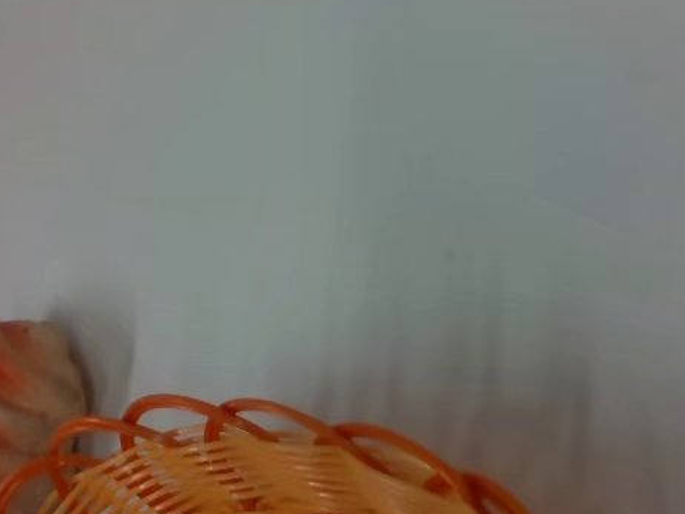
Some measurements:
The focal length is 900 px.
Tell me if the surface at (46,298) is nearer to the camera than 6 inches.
No
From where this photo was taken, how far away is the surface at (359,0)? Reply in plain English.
The surface at (359,0) lies at roughly 11.0 inches from the camera.
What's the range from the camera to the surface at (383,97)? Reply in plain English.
The z-distance from the camera to the surface at (383,97) is 10.5 inches.
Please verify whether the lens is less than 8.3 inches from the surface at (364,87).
No
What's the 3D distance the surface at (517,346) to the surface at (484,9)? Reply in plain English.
Measured in 3D, the distance from the surface at (517,346) to the surface at (484,9) is 3.7 inches.
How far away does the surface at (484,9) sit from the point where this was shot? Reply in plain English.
From the lens, the surface at (484,9) is about 9.8 inches away.
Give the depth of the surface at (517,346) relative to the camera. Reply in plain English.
The distance between the lens and the surface at (517,346) is 8.9 inches.
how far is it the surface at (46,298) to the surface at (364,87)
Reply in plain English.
The real-world distance between the surface at (46,298) and the surface at (364,87) is approximately 6.5 inches.
